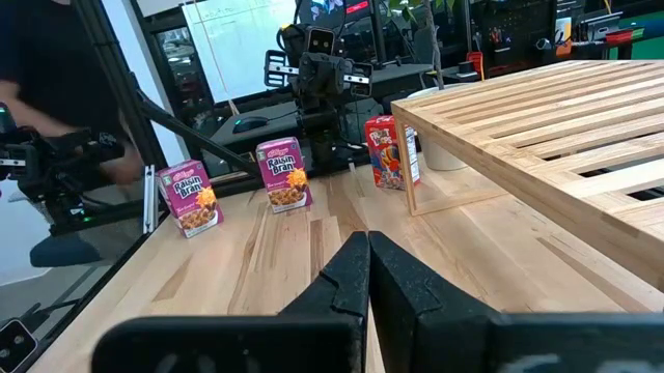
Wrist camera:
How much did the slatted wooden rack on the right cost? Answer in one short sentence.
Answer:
I can't tell its price from the photo.
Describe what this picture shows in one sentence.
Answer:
A black gripper reaches over a light wooden tabletop holding two purple cereal boxes, a red box and a slatted wooden rack, with robot arms and workshop equipment around it and a person at the left.
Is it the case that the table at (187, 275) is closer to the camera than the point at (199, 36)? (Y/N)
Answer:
Y
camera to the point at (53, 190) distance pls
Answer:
Around 75.8cm
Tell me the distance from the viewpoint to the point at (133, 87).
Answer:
Around 69.2cm
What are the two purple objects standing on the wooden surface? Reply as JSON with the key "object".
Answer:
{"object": "boxes of raisin bran cereal"}
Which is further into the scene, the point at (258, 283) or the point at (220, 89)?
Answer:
The point at (220, 89)
